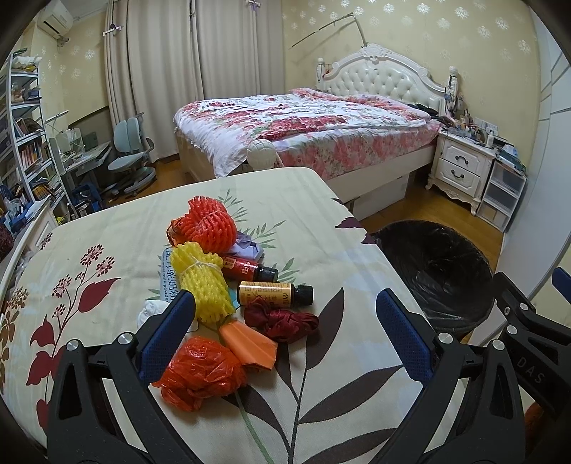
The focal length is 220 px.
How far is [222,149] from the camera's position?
69.6cm

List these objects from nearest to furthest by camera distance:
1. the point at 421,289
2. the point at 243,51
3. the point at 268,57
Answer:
the point at 421,289 < the point at 243,51 < the point at 268,57

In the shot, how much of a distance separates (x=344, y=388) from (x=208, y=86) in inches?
122.35

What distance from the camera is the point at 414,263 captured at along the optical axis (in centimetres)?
42.5

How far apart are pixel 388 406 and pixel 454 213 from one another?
1799 millimetres

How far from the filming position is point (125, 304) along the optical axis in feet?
0.651

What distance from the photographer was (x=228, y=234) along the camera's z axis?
0.220 m

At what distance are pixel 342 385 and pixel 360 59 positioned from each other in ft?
9.433

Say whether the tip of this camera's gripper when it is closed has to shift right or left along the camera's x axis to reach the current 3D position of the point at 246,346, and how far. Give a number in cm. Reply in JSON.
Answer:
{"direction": "left", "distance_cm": 3.1}

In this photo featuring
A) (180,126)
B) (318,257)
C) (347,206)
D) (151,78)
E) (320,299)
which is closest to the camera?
(320,299)

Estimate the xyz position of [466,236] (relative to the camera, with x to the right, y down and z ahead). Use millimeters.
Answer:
(1270, 38, 1168)

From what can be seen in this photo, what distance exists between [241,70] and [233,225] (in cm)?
312.1

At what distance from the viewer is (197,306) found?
0.526 feet

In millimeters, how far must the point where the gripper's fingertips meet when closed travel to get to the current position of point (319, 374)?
90

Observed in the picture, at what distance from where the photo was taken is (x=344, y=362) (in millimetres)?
159

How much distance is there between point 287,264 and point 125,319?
0.203 metres

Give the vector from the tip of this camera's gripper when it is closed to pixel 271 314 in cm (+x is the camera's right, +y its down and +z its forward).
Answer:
(-1.3, 3.7, 4.7)

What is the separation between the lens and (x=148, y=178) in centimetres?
198.1

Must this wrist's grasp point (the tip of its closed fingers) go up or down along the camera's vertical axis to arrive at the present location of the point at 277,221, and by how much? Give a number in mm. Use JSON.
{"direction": "up", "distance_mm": 48}

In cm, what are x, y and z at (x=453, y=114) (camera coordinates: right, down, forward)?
(153.5, -107.0, 137.5)

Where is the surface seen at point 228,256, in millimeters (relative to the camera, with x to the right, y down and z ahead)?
(-63, 28, 233)

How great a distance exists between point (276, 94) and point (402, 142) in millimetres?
2493

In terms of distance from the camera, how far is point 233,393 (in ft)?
0.451

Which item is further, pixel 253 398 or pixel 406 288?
pixel 406 288

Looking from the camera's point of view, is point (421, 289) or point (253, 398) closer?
point (253, 398)

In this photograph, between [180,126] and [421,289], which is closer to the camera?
[421,289]

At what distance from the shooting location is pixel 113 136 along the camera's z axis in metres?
1.878
